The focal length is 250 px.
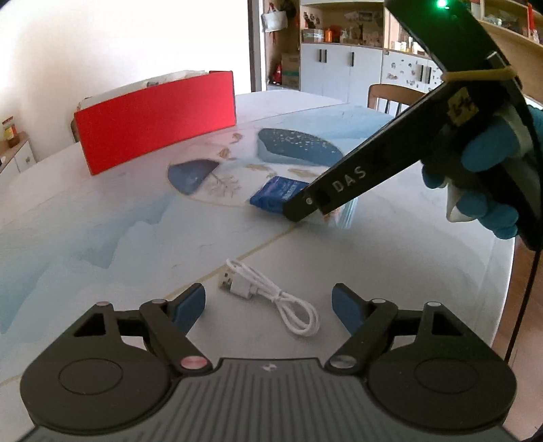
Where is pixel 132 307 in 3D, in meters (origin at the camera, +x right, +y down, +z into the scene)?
(-0.096, 0.057, 0.156)

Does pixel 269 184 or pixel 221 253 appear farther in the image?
pixel 269 184

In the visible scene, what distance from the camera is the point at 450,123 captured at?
95mm

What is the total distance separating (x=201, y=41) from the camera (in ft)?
3.422

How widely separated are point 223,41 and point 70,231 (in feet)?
4.441

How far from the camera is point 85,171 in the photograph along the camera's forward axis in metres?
0.338

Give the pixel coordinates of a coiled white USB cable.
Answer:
(281,303)

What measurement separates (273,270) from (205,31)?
4.557 feet

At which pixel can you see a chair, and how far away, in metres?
[390,97], 0.920 metres

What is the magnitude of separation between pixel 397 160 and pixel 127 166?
359 millimetres

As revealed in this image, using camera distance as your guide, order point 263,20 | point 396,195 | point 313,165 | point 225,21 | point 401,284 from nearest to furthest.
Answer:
point 401,284 < point 396,195 < point 313,165 < point 225,21 < point 263,20

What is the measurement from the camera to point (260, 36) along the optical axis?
2.467 m

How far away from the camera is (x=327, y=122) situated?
46.0cm

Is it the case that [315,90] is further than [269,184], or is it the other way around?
[315,90]

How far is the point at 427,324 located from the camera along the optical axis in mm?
68

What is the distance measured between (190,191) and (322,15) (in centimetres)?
299.6

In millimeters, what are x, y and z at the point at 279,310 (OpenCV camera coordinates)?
(7, 53, 155)

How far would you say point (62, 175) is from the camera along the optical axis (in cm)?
34.1

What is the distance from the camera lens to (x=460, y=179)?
11.8cm
